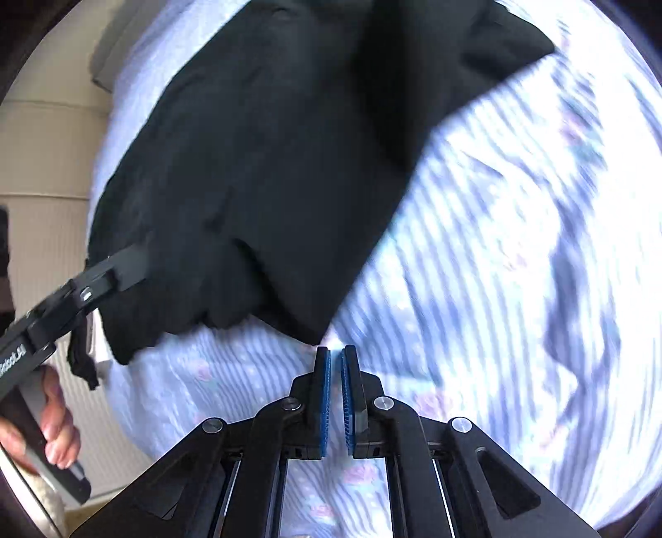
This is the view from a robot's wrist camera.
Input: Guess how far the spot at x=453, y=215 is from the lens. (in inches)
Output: It's about 3.7in away.
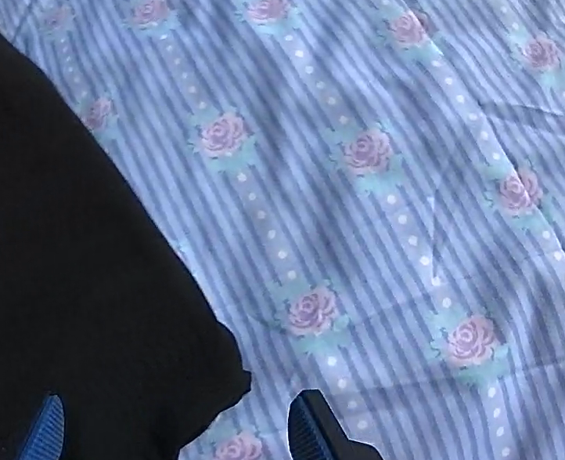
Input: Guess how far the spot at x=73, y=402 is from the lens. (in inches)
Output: It's about 6.7in away.
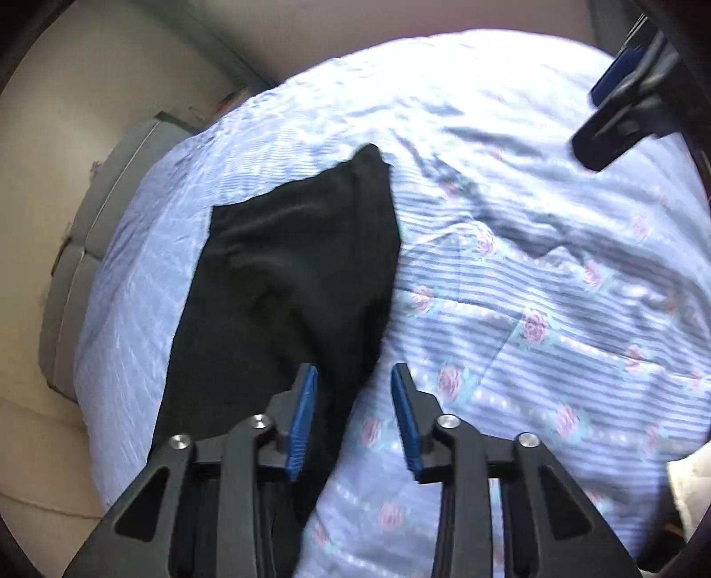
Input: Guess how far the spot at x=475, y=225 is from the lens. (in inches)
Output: It's about 7.0in away.
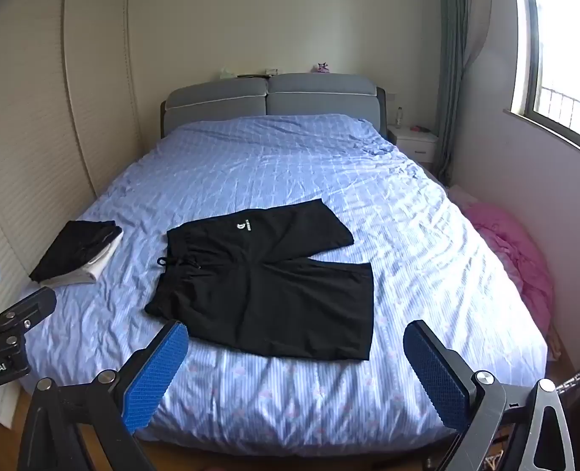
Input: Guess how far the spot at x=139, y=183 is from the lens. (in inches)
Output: It's about 47.0in away.
